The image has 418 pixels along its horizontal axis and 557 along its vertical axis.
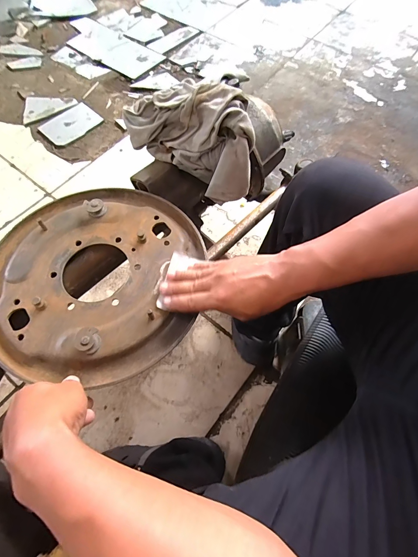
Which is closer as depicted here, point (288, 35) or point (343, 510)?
point (343, 510)

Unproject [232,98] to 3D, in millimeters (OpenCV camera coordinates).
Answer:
(33, -256, 416)

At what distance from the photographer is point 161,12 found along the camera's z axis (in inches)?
52.36

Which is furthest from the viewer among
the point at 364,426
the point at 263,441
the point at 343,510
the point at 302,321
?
the point at 302,321

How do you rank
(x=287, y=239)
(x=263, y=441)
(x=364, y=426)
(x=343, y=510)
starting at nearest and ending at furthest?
(x=343, y=510) < (x=364, y=426) < (x=287, y=239) < (x=263, y=441)

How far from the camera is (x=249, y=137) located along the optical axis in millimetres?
426

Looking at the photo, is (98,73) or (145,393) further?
(98,73)

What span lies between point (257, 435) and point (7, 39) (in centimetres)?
166.2

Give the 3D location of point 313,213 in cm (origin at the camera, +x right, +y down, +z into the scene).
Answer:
(12.9, -7.9, 35.5)

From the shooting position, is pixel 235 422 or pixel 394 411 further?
pixel 235 422

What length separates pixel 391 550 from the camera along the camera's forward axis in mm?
231

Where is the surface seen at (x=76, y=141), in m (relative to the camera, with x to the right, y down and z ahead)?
(-0.446, -0.461, 0.990)

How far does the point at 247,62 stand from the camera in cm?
118.2

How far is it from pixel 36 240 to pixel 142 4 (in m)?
1.50

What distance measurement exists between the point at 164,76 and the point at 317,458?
51.47 inches

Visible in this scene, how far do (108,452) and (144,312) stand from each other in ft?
1.40

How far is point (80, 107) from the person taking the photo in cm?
104.1

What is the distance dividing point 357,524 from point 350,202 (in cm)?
31.8

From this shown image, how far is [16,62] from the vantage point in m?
1.15

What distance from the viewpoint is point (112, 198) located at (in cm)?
48.1

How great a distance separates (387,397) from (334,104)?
3.606ft

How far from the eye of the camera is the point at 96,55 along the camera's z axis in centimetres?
119.6

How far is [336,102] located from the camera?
1059 mm
